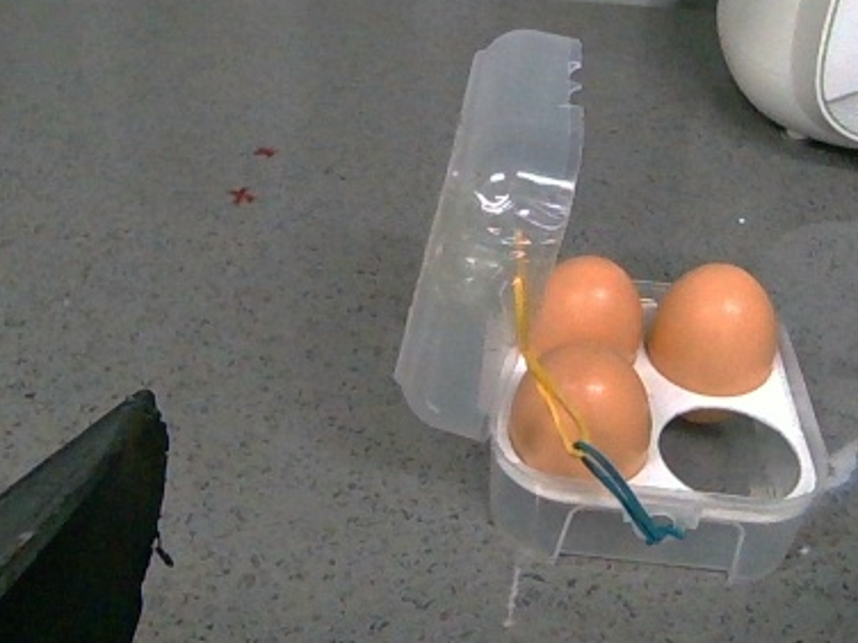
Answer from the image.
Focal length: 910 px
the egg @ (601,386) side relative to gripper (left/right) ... Right.
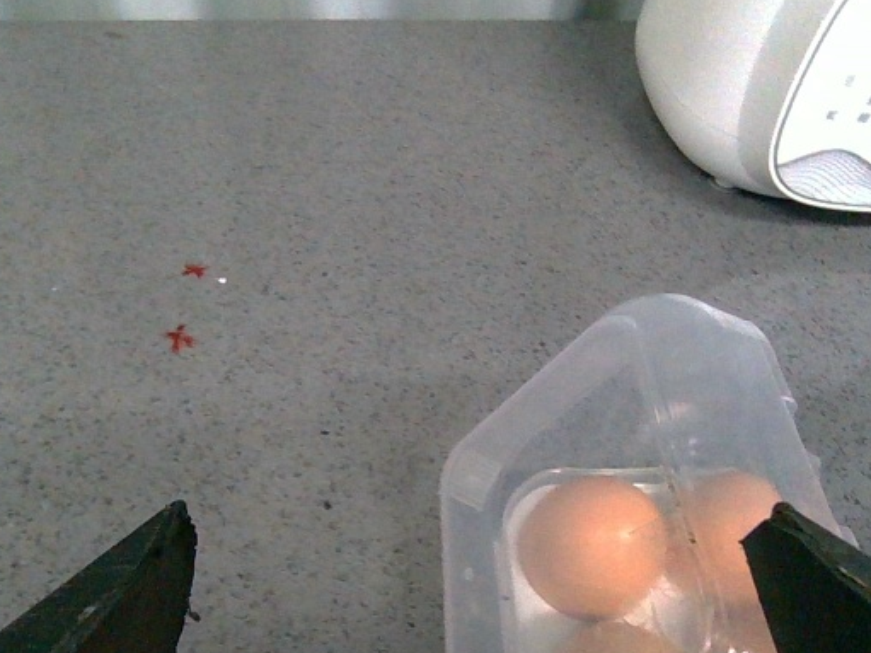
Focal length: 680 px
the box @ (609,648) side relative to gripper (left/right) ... Right.
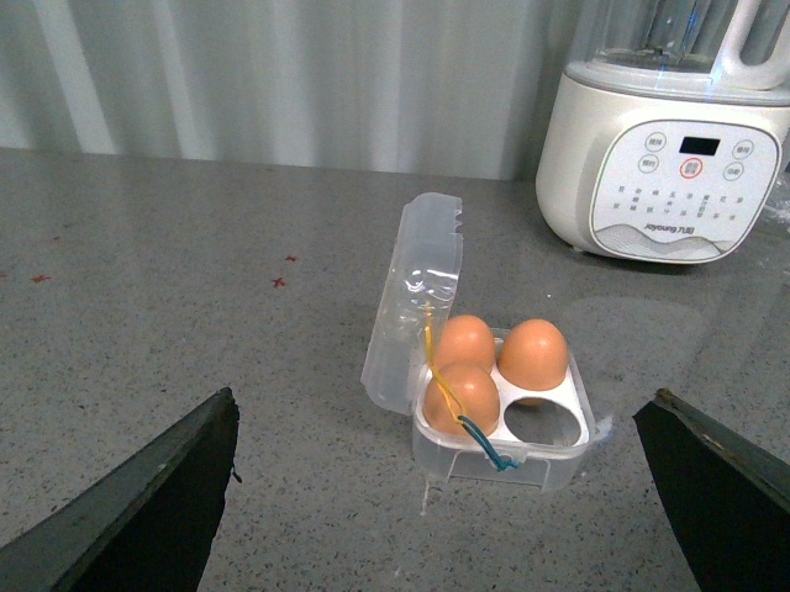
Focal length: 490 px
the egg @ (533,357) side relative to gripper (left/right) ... Right.
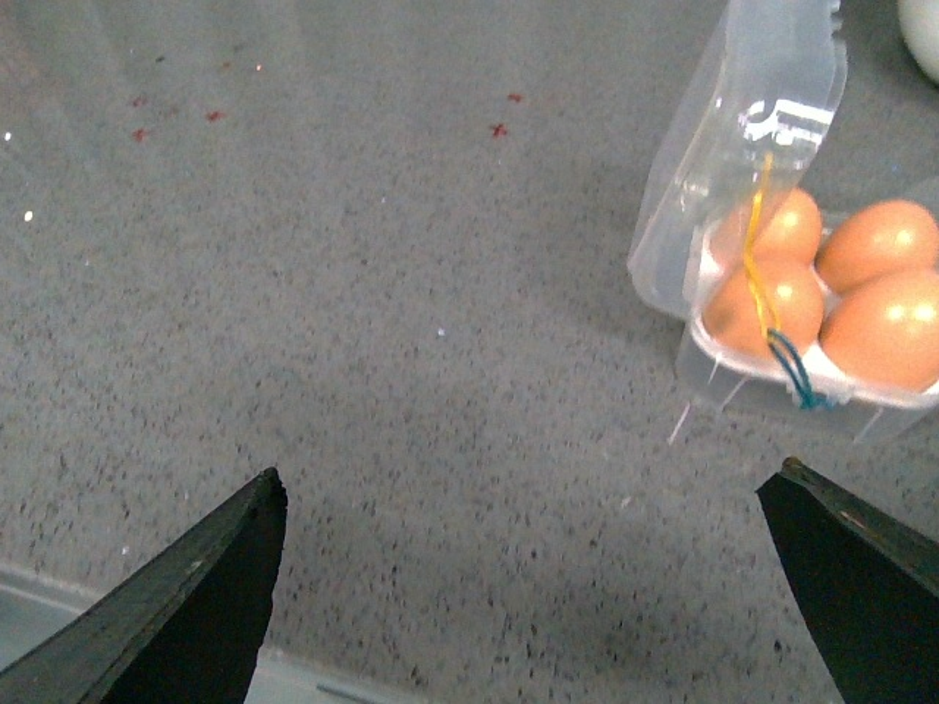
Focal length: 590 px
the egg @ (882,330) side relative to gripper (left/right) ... Right.
